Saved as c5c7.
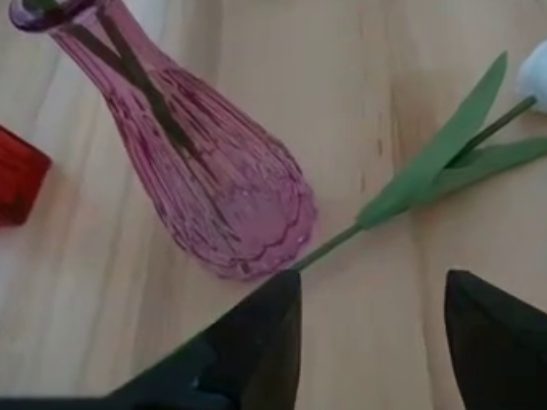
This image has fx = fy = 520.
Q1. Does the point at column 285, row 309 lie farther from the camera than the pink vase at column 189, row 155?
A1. nope

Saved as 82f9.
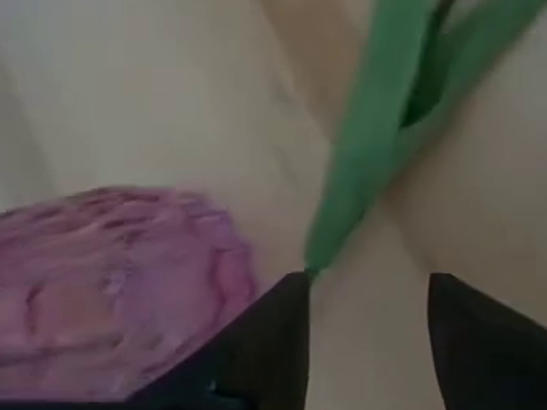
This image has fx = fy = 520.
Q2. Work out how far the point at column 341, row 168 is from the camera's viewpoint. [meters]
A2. About 0.151 meters.

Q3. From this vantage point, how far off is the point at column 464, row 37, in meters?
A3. Its depth is about 0.135 meters.

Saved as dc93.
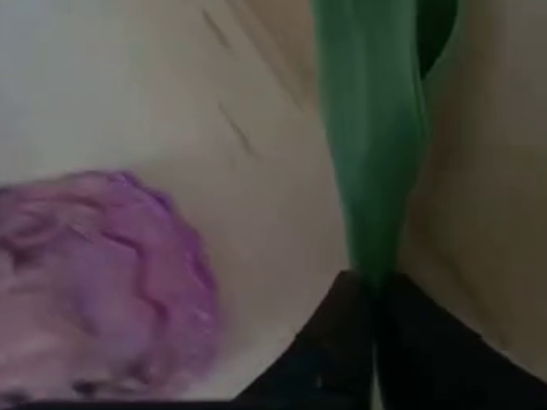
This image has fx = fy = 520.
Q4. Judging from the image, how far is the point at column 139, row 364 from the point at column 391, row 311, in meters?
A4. It's about 0.086 meters.

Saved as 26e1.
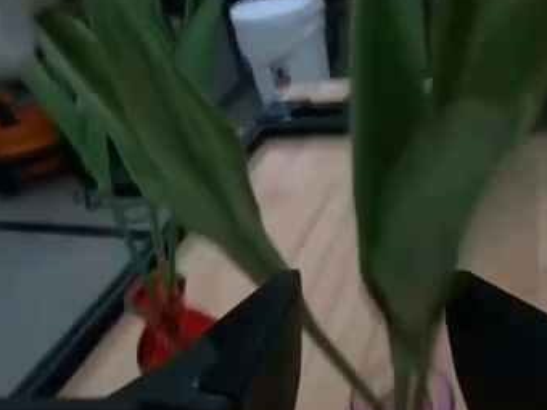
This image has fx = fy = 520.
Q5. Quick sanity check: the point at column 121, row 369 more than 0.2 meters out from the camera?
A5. yep

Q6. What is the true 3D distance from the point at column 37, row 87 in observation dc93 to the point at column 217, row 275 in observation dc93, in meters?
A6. 0.078 meters or so.

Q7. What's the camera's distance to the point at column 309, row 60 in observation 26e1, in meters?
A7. About 2.440 meters from the camera.

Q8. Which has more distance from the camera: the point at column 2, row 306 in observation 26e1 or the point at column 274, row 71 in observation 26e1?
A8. The point at column 274, row 71 in observation 26e1 is further away.

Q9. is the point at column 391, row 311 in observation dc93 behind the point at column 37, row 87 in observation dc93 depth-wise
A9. nope

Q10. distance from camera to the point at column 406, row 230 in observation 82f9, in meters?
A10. Close to 0.144 meters.

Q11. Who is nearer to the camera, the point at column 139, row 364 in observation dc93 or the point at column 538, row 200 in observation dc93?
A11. The closer one is the point at column 538, row 200 in observation dc93.

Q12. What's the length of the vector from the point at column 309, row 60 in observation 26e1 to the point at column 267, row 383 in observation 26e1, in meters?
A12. Close to 2.476 meters.

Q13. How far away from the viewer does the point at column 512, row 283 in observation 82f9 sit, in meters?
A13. Maybe 0.129 meters.

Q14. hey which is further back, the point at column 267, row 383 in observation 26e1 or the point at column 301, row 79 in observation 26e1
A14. The point at column 301, row 79 in observation 26e1 is the farther one.

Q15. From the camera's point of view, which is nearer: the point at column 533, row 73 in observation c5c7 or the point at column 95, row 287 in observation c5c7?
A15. The point at column 533, row 73 in observation c5c7, by the look of it.

